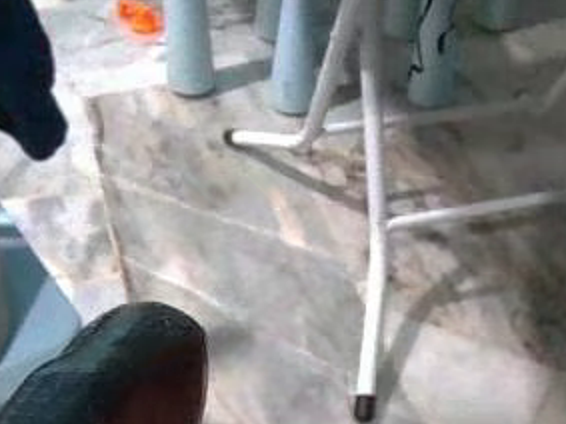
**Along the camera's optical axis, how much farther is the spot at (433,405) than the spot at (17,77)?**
The spot at (433,405) is 17.2 in farther back.

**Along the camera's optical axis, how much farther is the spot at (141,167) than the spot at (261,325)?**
The spot at (141,167) is 9.9 in farther back.

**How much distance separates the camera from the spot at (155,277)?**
The spot at (155,277) sits about 46.3 in away.

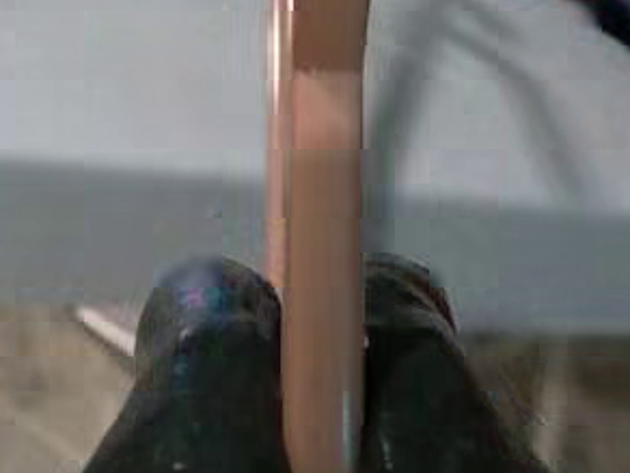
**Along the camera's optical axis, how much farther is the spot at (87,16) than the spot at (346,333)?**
The spot at (87,16) is 5.1 in farther back.

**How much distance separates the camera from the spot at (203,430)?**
The spot at (203,430) sits about 2.4 in away.

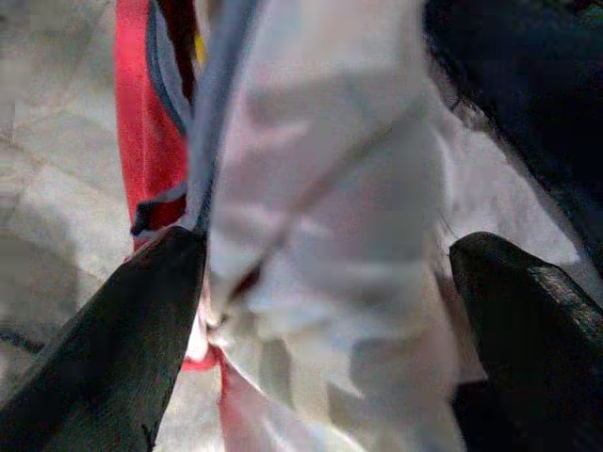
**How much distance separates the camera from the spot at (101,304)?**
The spot at (101,304) sits about 2.6 in away.

